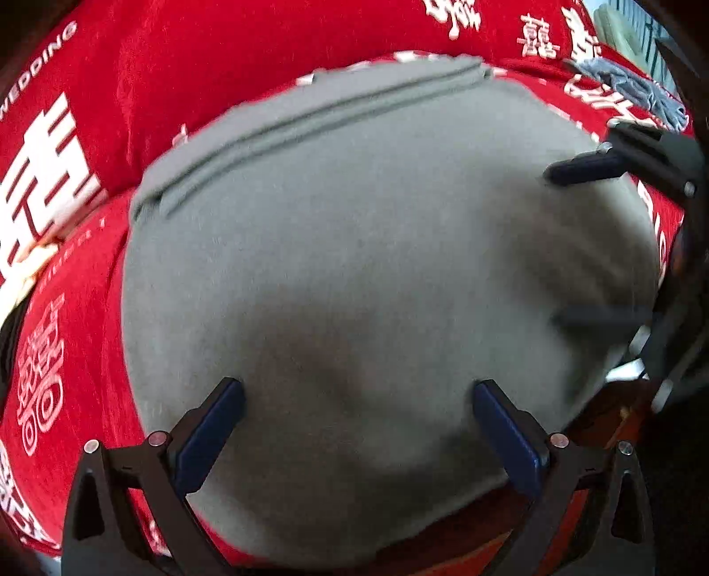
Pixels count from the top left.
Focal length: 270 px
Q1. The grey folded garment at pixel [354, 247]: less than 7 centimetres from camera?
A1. no

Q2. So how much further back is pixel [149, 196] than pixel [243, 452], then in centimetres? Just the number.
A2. 7.6

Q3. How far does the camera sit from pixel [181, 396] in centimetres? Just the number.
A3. 10.7

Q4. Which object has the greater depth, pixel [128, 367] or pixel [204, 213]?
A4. pixel [204, 213]

